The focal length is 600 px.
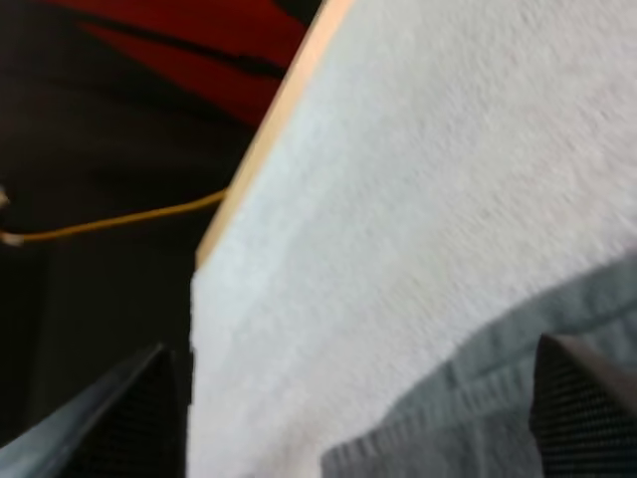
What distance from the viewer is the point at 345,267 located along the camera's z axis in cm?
40.2

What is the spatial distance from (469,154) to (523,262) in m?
0.070

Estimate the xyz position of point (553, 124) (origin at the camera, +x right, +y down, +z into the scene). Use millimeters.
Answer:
(95, -51, 254)

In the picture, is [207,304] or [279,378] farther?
[207,304]

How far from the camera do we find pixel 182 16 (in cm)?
106.6

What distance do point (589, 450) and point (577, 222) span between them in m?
0.162

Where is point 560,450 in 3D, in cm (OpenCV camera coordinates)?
(3.7, 3.2, 9.6)

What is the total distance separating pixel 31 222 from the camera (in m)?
0.915

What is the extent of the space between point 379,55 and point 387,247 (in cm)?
13.7

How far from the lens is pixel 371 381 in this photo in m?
0.351

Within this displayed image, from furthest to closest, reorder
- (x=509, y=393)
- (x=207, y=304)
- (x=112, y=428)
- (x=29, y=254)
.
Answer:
(x=29, y=254)
(x=207, y=304)
(x=509, y=393)
(x=112, y=428)

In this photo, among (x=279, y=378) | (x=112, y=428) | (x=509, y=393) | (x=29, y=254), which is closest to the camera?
(x=112, y=428)

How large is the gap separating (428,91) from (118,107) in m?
0.820

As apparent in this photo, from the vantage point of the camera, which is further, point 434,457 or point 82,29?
point 82,29

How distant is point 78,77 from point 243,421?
732 millimetres

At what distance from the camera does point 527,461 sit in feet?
0.757

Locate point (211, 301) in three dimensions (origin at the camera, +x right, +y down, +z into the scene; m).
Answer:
(-0.128, 0.060, 0.681)

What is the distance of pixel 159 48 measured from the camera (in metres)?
1.049

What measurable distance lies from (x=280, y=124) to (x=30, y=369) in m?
0.503

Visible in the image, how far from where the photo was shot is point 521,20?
28.3cm

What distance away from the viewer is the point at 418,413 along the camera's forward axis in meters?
0.305

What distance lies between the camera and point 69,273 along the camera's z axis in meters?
0.864

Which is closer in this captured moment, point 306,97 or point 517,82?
point 517,82
